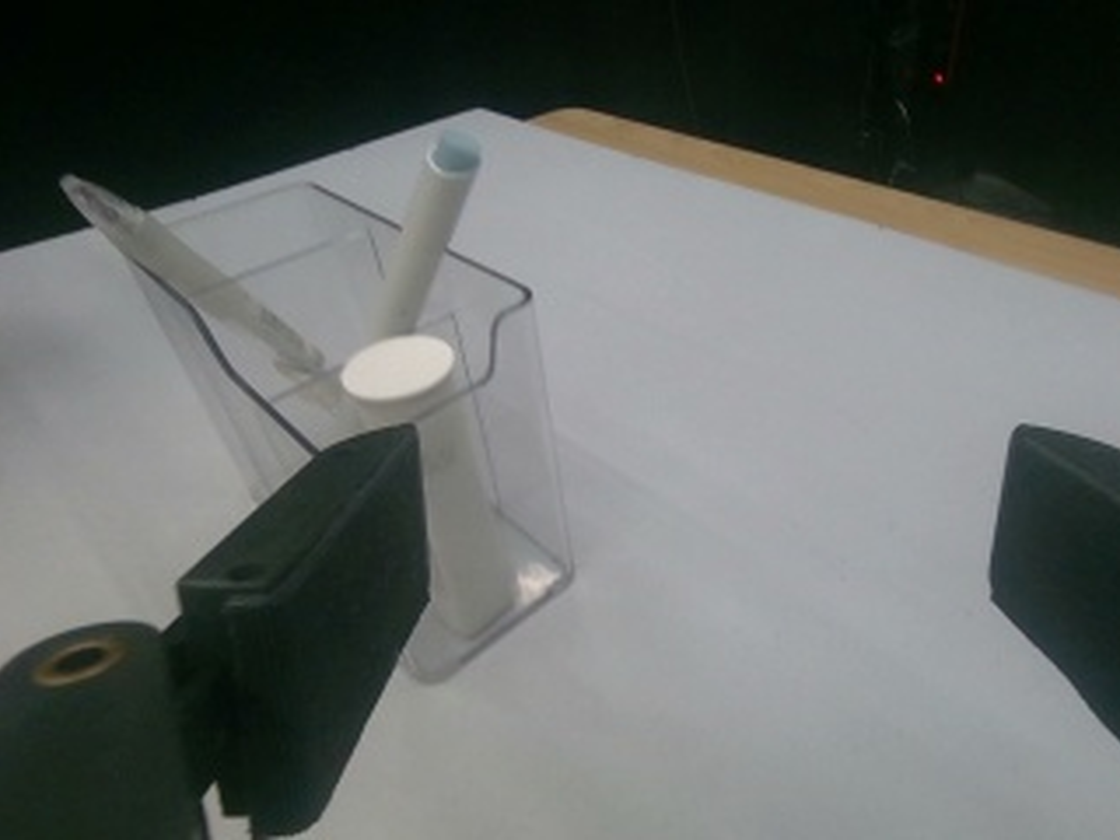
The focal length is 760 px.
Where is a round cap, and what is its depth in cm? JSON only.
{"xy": [397, 372], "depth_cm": 18.2}
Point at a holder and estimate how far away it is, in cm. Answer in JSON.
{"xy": [523, 421], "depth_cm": 19.5}
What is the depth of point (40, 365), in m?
0.367
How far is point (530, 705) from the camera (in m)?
0.209
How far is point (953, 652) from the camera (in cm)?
21.5
